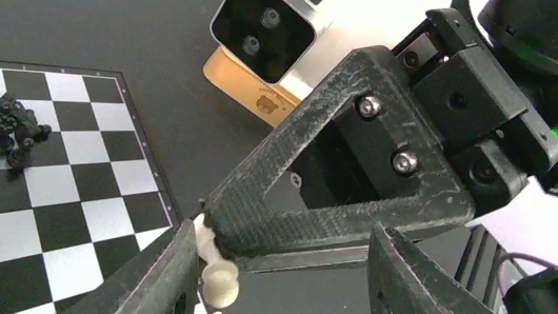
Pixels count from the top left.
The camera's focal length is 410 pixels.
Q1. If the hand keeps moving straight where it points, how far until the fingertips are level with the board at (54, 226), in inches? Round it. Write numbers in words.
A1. Five inches

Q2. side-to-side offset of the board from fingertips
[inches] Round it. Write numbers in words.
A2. Six inches left

